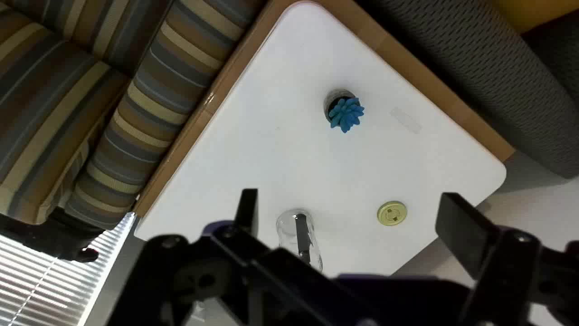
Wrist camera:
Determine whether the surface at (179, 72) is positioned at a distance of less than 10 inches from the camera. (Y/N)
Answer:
N.
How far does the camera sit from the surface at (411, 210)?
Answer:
30 inches.
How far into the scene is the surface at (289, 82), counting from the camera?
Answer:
23 inches.
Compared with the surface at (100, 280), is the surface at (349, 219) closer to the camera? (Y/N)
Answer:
Y.
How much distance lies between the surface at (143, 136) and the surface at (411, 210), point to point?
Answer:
24 inches.
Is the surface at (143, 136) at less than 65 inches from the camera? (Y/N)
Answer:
Y.
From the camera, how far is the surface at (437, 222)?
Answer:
6 inches.
